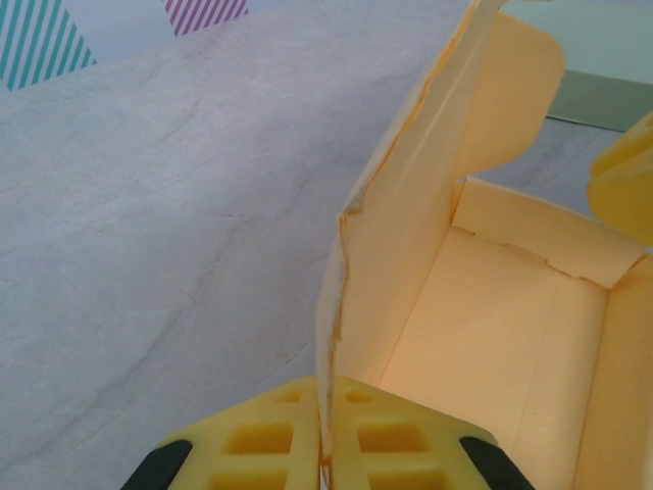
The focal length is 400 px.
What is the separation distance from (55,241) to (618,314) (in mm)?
357

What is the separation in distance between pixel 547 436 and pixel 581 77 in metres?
0.246

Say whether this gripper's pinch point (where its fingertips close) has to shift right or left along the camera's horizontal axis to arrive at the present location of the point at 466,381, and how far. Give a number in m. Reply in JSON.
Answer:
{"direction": "right", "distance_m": 0.076}

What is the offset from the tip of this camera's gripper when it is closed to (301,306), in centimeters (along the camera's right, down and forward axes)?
(-1.2, 0.1, 15.0)

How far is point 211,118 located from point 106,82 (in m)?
0.131

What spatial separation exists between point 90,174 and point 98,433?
201 mm

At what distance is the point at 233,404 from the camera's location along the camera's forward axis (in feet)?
0.702

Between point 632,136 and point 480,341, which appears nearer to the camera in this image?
point 632,136

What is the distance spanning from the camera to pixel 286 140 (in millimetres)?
324

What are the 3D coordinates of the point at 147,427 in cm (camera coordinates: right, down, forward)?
(-9.2, 9.6, 21.0)

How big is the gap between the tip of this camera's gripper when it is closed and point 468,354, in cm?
14.9

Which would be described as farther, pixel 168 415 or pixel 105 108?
pixel 105 108

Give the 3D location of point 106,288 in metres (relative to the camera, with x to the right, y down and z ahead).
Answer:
(-0.139, 0.027, 0.258)

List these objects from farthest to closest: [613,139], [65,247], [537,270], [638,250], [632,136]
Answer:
[613,139]
[65,247]
[537,270]
[638,250]
[632,136]

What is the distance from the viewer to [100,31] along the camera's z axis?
40.0 centimetres

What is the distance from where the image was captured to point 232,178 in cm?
30.4

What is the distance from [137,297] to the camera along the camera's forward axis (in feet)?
0.831

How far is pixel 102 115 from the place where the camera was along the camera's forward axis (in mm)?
357

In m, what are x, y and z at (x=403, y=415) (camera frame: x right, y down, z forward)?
(0.015, 0.030, 0.070)

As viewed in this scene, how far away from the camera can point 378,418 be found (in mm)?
70

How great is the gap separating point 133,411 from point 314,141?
0.739ft

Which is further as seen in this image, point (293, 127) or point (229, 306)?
point (293, 127)

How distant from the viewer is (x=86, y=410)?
21.7cm

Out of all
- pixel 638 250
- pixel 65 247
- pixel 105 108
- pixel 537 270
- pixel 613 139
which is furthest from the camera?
pixel 105 108

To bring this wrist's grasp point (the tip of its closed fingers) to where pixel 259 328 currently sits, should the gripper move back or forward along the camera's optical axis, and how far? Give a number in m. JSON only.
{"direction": "forward", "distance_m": 0.144}

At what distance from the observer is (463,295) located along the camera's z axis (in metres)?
0.235

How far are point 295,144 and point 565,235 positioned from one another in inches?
7.87
